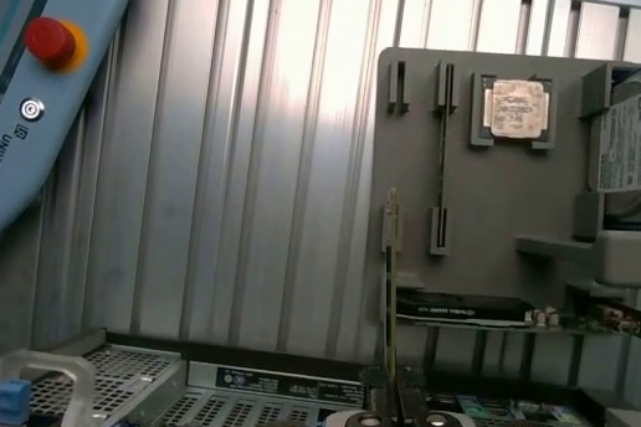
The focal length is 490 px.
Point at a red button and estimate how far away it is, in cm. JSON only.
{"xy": [50, 41], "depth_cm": 32.7}
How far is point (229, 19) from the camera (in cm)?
38.7
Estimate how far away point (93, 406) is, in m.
0.28
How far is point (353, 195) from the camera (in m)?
0.39
